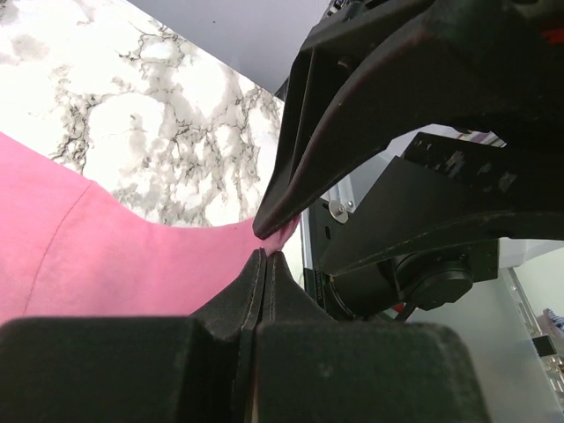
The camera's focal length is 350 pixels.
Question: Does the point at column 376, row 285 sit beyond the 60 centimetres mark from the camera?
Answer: No.

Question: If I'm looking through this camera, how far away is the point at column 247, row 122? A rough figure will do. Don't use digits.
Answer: Thirty-seven centimetres.

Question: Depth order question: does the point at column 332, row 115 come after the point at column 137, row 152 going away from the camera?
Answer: No.

